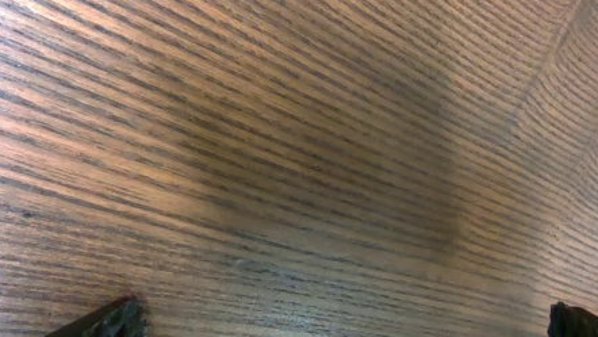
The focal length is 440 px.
<question>How far away from the viewer does point (351, 54) sit?
(a) 3.1 cm
(b) 5.6 cm
(c) 10.1 cm</question>
<answer>c</answer>
<question>What's the camera depth reading for point (152, 38)?
(a) 15.9 cm
(b) 8.8 cm</question>
<answer>b</answer>
<question>Give the 3D distance separating point (164, 288) and point (152, 38).
(a) 5.5 cm
(b) 3.0 cm
(c) 1.7 cm
(d) 10.0 cm</question>
<answer>a</answer>
<question>what's the gap in depth from point (210, 71) to point (495, 330)
(a) 5.6 cm
(b) 2.6 cm
(c) 1.2 cm
(d) 12.1 cm</question>
<answer>a</answer>
<question>How far does the camera sit from point (416, 61)?
(a) 24.5 cm
(b) 16.2 cm
(c) 10.7 cm</question>
<answer>c</answer>
<question>In three-dimensional space, how far apart are point (245, 152) and point (495, 330)?
(a) 24.0 cm
(b) 11.3 cm
(c) 2.5 cm
(d) 5.3 cm</question>
<answer>b</answer>
<question>What depth does the camera see point (245, 152) at?
(a) 27.5 cm
(b) 16.6 cm
(c) 10.0 cm
(d) 45.4 cm</question>
<answer>c</answer>
